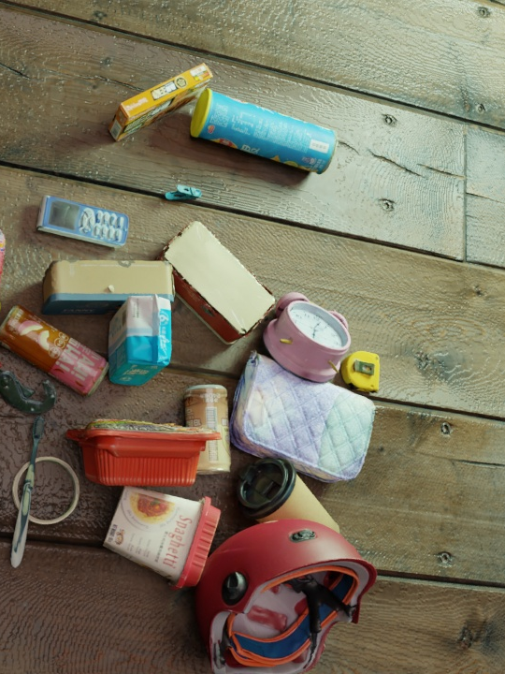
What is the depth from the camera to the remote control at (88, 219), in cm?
119.1
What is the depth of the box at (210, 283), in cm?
120.0
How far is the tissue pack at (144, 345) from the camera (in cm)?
111.7
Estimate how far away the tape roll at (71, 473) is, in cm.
110.1
